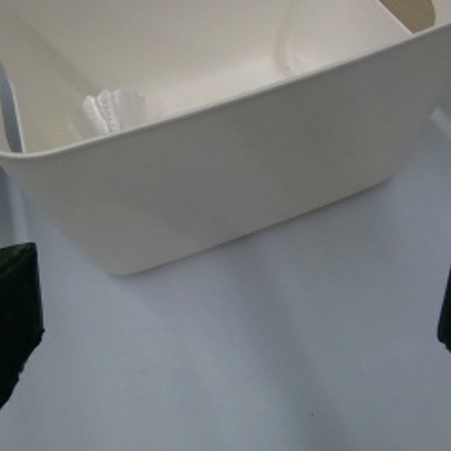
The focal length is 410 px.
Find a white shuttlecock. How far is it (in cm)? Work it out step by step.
Pixel: (115, 109)
Edge pixels: (88, 117), (144, 101)
Apparent span = sqrt((144 - 88)^2 + (117 - 101)^2) = 58 px
Physical span ≈ 5.0 cm
Depth = focal length * physical span / apparent span = 410 * 5.0 / 58 = 35.3 cm
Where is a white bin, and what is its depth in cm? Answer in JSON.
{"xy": [292, 89], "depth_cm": 16.9}
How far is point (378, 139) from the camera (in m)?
0.239
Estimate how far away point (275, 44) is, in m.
0.367
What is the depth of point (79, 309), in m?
0.282
